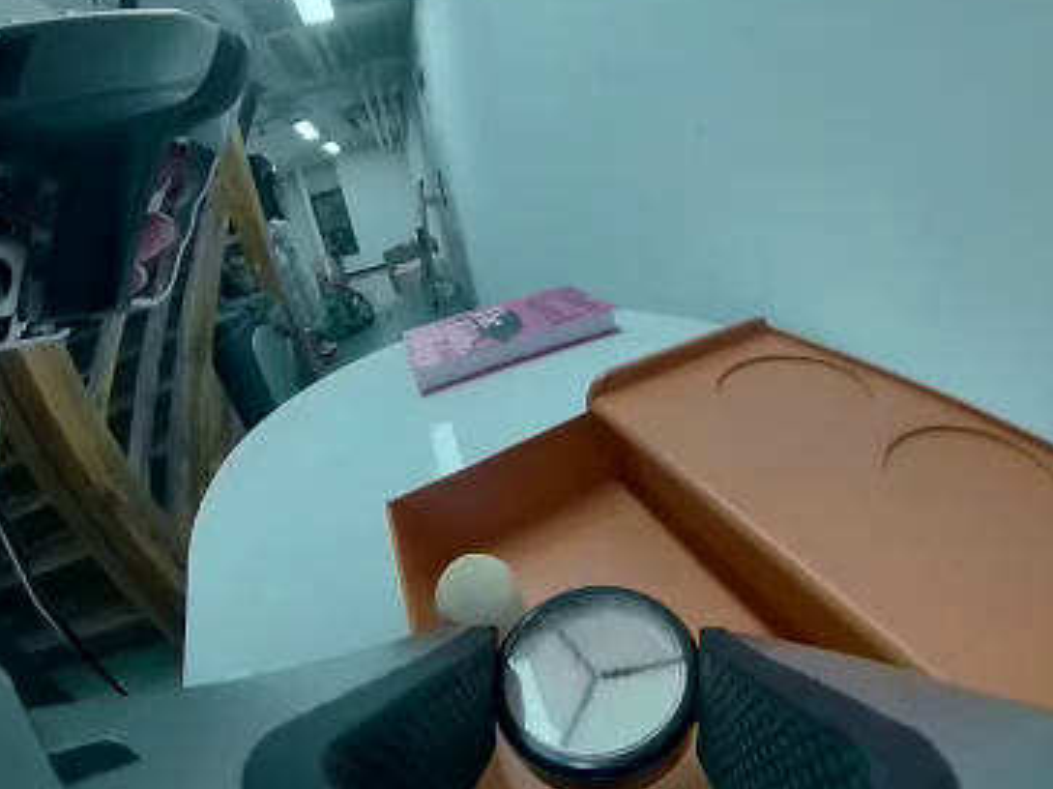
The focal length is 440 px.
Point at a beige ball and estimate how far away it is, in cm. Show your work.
Position in the image: (477, 590)
Endpoints: (437, 585), (523, 598)
Span in pixels = √((523 - 437)² + (598 - 585)²) = 87 px
Physical span ≈ 3.5 cm
Distance from the camera = focal length · physical span / span in pixels = 440 · 3.5 / 87 = 17.7 cm
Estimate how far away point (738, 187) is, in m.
0.438
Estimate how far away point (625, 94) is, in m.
0.566
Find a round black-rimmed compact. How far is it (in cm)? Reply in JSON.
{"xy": [596, 691], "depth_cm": 8.8}
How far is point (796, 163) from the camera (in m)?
0.354
